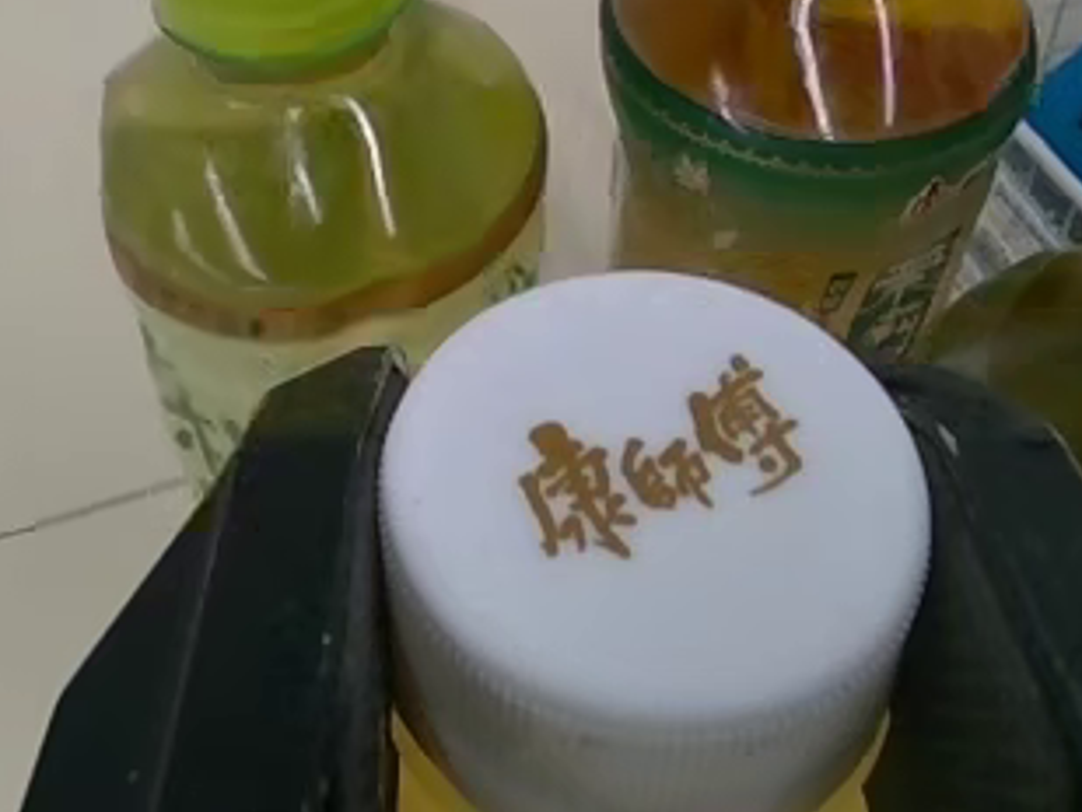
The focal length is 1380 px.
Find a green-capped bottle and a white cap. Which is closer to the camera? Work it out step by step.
Green-capped bottle: pixel (323, 145), depth ≈ 16.5 cm
White cap: pixel (649, 645), depth ≈ 7.0 cm
Compare the depths: 7.0 < 16.5
Closer: white cap
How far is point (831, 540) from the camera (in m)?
0.074
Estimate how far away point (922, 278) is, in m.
0.197
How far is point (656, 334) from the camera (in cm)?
8.5
